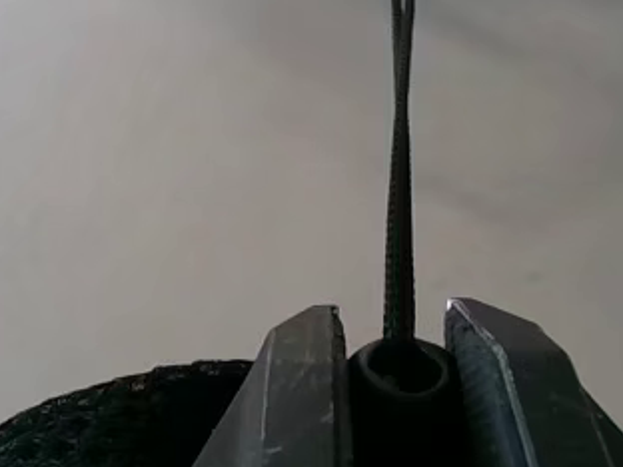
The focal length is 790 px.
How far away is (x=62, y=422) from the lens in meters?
0.10

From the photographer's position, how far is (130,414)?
0.10 meters

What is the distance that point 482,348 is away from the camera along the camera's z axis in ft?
0.26

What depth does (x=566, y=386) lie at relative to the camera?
0.235 feet

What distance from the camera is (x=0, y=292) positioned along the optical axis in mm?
175

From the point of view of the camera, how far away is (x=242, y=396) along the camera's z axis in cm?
7.5
